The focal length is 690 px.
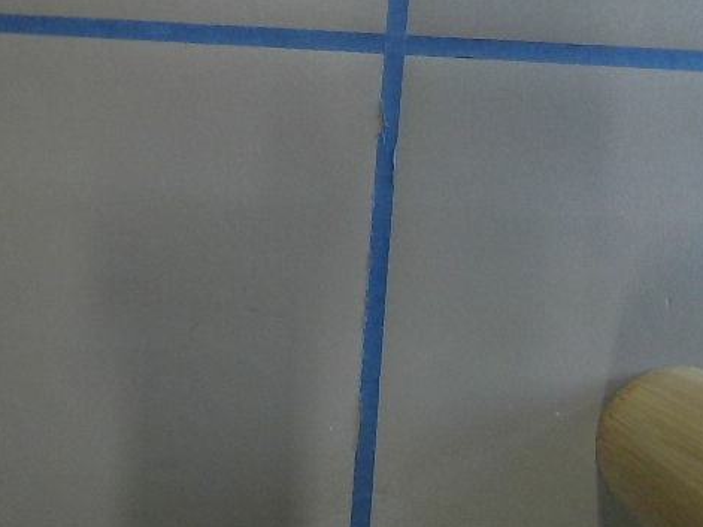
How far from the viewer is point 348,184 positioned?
348mm

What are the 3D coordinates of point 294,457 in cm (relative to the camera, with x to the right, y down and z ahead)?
(-2.9, 9.9, 35.2)

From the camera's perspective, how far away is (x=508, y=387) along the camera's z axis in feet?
1.135

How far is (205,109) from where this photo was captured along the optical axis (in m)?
0.351

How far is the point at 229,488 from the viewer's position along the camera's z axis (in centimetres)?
35.4

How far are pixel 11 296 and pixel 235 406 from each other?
12.9 centimetres

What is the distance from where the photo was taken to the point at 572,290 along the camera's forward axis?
0.343 metres

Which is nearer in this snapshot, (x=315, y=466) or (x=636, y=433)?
(x=636, y=433)

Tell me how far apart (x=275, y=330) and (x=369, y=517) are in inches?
4.16

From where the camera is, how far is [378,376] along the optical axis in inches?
13.74

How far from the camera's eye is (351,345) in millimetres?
349

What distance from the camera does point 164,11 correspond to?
0.351 metres

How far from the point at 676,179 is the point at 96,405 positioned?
314mm

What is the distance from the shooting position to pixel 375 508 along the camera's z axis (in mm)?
350

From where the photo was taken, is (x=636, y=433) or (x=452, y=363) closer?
(x=636, y=433)

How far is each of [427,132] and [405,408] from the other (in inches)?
5.49

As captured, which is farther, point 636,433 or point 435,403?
point 435,403

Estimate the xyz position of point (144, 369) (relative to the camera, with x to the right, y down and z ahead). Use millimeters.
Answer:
(-106, 54, 355)

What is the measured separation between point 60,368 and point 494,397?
22.2 cm

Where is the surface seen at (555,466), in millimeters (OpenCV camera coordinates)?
(102, 101, 345)

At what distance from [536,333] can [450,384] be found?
0.050 metres
